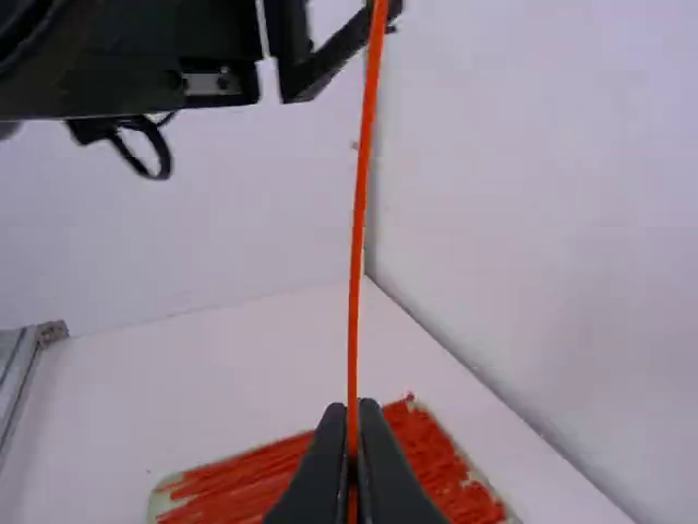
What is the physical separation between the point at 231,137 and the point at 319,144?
0.17 metres

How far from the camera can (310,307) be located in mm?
891

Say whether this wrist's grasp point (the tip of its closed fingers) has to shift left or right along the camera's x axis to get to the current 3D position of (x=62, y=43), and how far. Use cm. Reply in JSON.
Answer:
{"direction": "left", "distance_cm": 7.0}

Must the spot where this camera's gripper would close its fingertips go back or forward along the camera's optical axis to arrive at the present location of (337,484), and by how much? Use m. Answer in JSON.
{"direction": "back", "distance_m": 0.034}

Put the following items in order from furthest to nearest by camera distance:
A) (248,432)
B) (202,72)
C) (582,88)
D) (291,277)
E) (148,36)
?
(291,277), (248,432), (582,88), (202,72), (148,36)

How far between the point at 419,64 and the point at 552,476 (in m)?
0.65

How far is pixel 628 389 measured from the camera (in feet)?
1.56

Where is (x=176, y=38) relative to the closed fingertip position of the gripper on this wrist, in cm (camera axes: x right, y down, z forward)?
(-7.0, -12.6, 7.5)

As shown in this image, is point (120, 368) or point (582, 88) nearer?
point (582, 88)

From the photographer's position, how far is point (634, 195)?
1.421 ft

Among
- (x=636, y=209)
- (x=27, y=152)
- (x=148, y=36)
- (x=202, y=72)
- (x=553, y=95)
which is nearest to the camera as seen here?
(x=148, y=36)

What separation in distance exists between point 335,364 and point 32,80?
0.65 m

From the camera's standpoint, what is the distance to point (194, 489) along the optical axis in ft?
1.66

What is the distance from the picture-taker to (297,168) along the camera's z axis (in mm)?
852

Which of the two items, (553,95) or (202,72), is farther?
(553,95)

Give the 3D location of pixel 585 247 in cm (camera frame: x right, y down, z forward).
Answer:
(27.4, -2.3, 49.6)

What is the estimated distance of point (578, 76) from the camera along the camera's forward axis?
46.5cm

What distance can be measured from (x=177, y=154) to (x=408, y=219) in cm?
44.2

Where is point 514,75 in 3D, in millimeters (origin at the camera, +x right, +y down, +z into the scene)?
(210, -245, 545)

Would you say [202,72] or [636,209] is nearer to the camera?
[202,72]

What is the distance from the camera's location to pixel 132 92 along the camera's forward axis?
15.2 cm

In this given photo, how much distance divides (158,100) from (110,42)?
0.02 metres

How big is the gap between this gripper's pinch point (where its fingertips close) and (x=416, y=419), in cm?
54.3

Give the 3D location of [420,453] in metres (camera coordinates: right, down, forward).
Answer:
(0.090, 0.239, 0.546)

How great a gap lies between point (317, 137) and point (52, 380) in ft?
2.06

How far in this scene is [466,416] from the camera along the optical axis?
62.0 centimetres

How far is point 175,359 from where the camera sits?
2.399 feet
